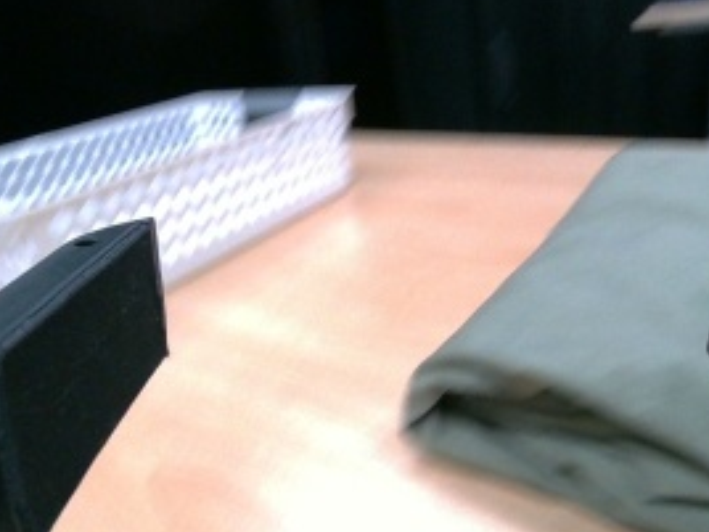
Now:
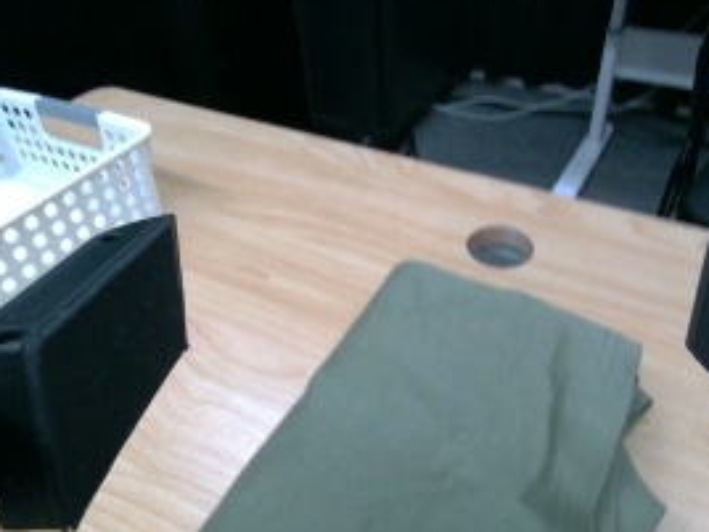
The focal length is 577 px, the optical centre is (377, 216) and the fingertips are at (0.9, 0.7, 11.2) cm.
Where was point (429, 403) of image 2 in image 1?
[699, 221]
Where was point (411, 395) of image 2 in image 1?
[674, 219]
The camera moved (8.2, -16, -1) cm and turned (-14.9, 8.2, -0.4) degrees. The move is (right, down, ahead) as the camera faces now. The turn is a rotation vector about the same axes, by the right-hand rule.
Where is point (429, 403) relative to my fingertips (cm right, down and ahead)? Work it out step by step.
Match in image 1: (699, 221)
Lens distortion: small
With the camera's turn undone = (699, 221) rotated by (14.9, -8.2, 0.4) degrees = (606, 74)
Disparity in y = 74 - 403 = -329 px
Pixels from centre = 74 - 216 = -142 px
Depth = (focal length · move down - pixels from centre · move ahead) / disparity = (577 · (-16) - (-142) · (-1)) / (-329) = (-9232 - 142) / (-329) = -9374 / (-329) = 28.5 cm
Right of the camera = (x - centre x) · depth / focal length = (429 - 377) · 28.5 / 577 = 2.6 cm
Down from the camera = (y - centre y) · depth / focal length = (403 - 216) · 28.5 / 577 = 9.2 cm
From the fingertips = (right, down, depth) - fingertips = (2.6, 9.2, 28.5) - (0.9, 0.7, 11.2) = (1.7, 8.5, 17.3) cm
Is that point where the fingertips would close? no
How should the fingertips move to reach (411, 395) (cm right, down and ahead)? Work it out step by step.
Match in image 1: (674, 219)
Lens distortion: small
With the camera's turn undone = (674, 219) rotated by (14.9, -8.2, 0.4) degrees = (584, 72)
Disparity in y = 72 - 395 = -323 px
Pixels from centre = 72 - 216 = -144 px
Depth = (focal length · move down - pixels from centre · move ahead) / disparity = (577 · (-16) - (-144) · (-1)) / (-323) = (-9232 - 144) / (-323) = -9376 / (-323) = 29.0 cm
Right of the camera = (x - centre x) · depth / focal length = (411 - 377) · 29.0 / 577 = 1.7 cm
Down from the camera = (y - centre y) · depth / focal length = (395 - 216) · 29.0 / 577 = 9.0 cm
From the fingertips = (right, down, depth) - fingertips = (1.7, 9.0, 29.0) - (0.9, 0.7, 11.2) = (0.8, 8.3, 17.8) cm
Is that point where the fingertips would close? no
